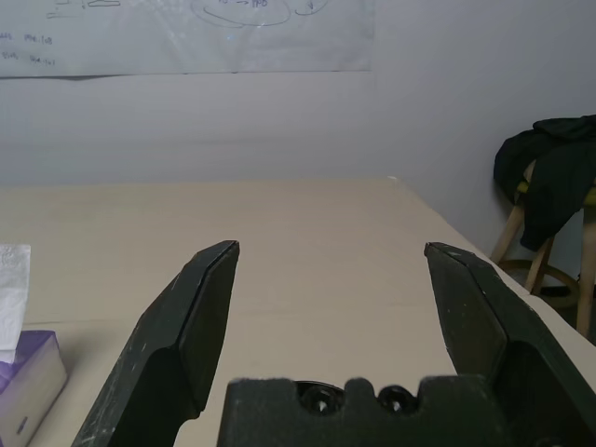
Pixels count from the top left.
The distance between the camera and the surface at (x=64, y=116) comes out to 1.3 m.
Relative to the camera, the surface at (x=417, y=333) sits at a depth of 0.4 m.
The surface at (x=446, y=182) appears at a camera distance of 1.5 m.
